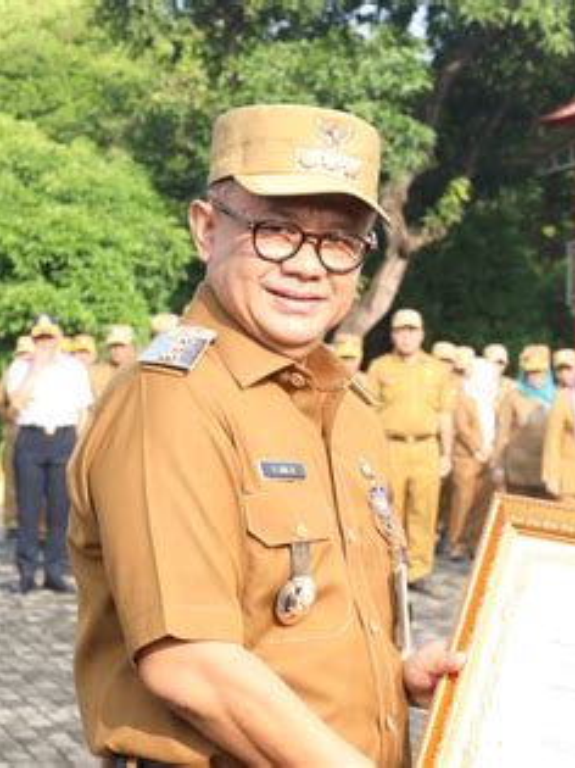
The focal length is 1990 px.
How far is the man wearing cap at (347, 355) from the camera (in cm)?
1668.8
